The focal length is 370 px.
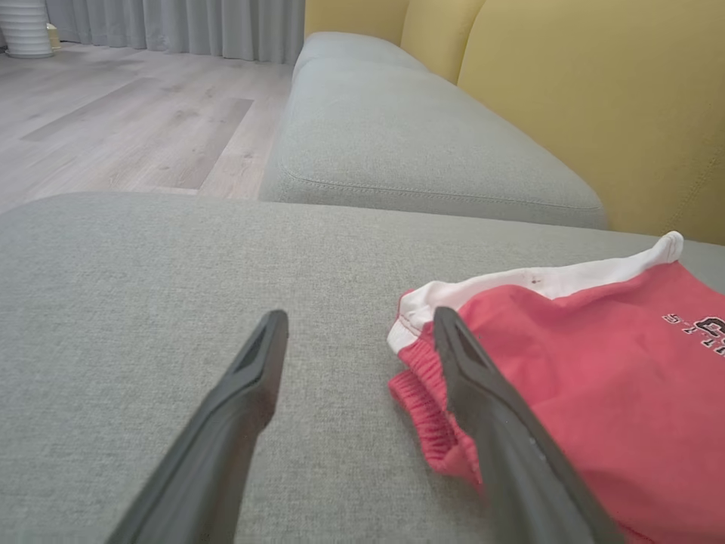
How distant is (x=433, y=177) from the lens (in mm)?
547

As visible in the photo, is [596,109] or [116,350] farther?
[596,109]

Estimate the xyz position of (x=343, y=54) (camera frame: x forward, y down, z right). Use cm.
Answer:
(149.7, -87.1, -7.7)

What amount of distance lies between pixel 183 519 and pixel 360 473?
4.60 inches

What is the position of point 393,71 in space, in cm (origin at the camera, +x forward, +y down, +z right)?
(119.3, -63.8, 9.9)

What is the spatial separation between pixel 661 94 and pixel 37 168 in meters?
1.60

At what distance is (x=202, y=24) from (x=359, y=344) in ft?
12.37

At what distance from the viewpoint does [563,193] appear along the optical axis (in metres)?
0.58

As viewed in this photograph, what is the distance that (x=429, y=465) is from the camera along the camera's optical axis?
0.16 m

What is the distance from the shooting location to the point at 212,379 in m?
0.18

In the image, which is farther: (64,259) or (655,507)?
(64,259)

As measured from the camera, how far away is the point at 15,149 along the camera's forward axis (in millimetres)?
1231

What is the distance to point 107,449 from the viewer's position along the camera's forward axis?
0.489 feet

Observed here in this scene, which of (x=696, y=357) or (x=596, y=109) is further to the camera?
(x=596, y=109)

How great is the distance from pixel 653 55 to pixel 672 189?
0.23 m

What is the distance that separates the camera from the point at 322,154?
55.4 centimetres

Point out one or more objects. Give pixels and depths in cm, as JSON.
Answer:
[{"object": "wooden floor", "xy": [26, 128], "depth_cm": 139.3}]

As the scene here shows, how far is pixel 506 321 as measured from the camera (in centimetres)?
17.6
